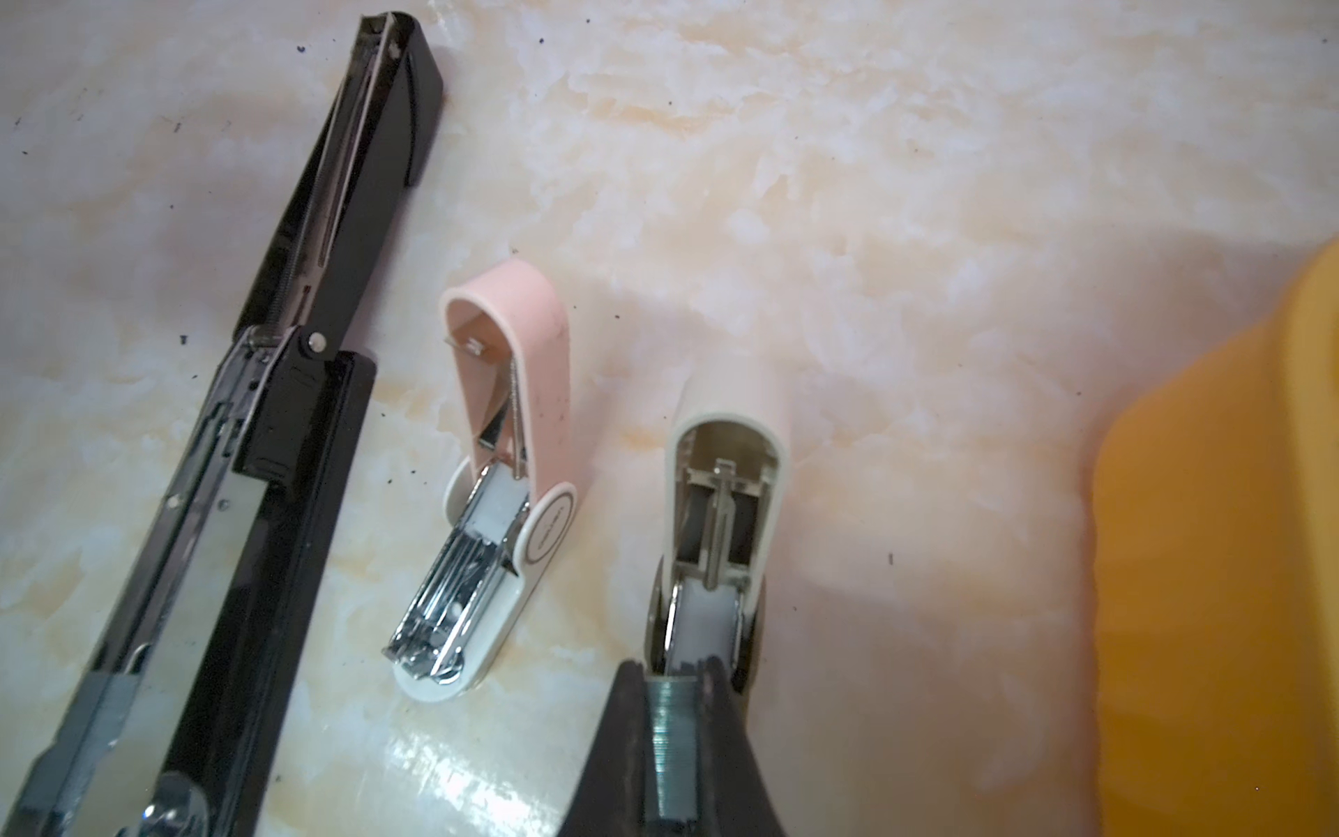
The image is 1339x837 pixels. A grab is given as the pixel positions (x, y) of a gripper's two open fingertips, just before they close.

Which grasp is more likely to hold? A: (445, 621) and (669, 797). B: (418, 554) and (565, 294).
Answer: B

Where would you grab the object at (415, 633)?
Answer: [[426, 479], [569, 570]]

